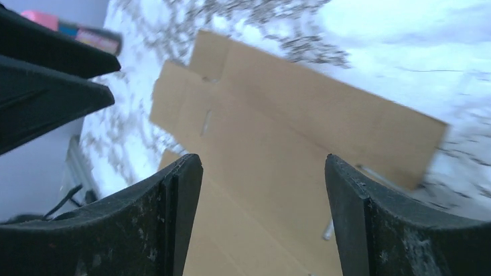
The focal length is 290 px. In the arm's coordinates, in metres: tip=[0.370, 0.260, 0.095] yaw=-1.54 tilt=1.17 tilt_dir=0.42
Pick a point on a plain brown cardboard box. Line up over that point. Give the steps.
Plain brown cardboard box: at (253, 111)
Spot straight below the gripper: (339, 161)
Error right in the picture ≈ -0.087 m
Error up in the picture ≈ 0.048 m
Picture right, in the arm's axes = (cos(yaw), sin(yaw)) = (cos(-1.54), sin(-1.54)) = (0.031, -1.000)
Picture up, in the arm's axes = (-sin(yaw), cos(yaw)) = (1.000, 0.031)
Move = error right * picture right + error up * picture up = -0.087 * (0.031, -1.000) + 0.048 * (1.000, 0.031) = (0.045, 0.088) m
Goal = tip + move = (0.370, 0.260) + (0.045, 0.088) = (0.415, 0.348) m
Distance to move = sqrt(0.045^2 + 0.088^2) = 0.099 m
Lined up to begin with (within 0.02 m)? 0.099 >= 0.02, so no
